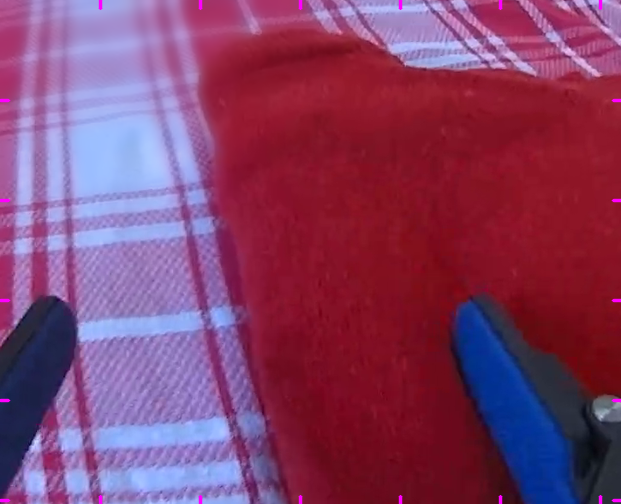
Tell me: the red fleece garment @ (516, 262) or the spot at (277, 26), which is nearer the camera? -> Of the red fleece garment @ (516, 262) and the spot at (277, 26), the camera is closer to the red fleece garment @ (516, 262).
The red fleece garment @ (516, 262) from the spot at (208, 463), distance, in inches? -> The distance separating the red fleece garment @ (516, 262) and the spot at (208, 463) is roughly 4.0 in.
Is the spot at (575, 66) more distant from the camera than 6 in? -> Yes.
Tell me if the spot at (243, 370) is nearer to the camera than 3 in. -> No.
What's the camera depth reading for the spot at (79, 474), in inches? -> Relative to the camera, the spot at (79, 474) sits at a depth of 5.4 in.
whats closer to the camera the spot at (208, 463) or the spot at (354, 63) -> Comparing how far the spot at (208, 463) and the spot at (354, 63) are from the camera, the nearer is the spot at (208, 463).
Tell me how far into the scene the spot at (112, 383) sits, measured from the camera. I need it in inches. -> Seen from the camera, the spot at (112, 383) lies at a depth of 6.1 in.
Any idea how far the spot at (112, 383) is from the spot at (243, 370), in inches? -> The distance of the spot at (112, 383) from the spot at (243, 370) is about 1.6 in.
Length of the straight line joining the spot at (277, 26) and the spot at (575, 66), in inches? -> The distance separating the spot at (277, 26) and the spot at (575, 66) is roughly 6.3 in.
